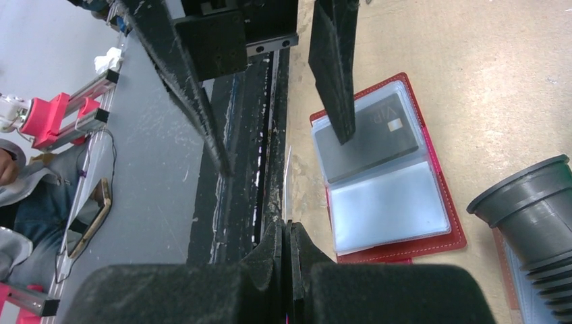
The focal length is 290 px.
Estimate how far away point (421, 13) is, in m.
0.282
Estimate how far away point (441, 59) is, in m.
0.257
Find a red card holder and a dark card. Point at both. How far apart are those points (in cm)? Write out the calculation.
Red card holder: at (392, 252), depth ≈ 23.2 cm
Dark card: at (384, 141), depth ≈ 24.9 cm
Offset in the image plane ≈ 9.0 cm
Depth offset = 24.9 − 23.2 = 1.7 cm
Straight-line distance = √(offset in the image plane² + depth offset²) = √(9.0² + 1.7²) = 9.2 cm
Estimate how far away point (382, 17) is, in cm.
30.8
